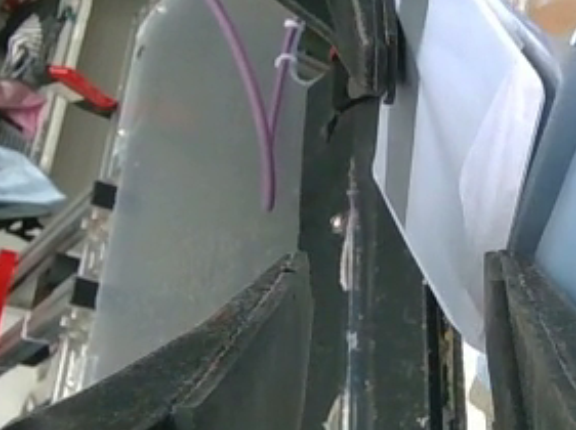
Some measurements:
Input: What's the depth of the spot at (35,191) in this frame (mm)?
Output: 2202 mm
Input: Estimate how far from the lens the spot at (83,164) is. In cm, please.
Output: 241.6 cm
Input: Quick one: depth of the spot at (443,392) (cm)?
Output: 39.6 cm
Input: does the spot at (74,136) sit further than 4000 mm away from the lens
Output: no
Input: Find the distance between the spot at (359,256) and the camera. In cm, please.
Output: 48.9 cm
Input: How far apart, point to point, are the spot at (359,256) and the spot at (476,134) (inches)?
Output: 13.9 in
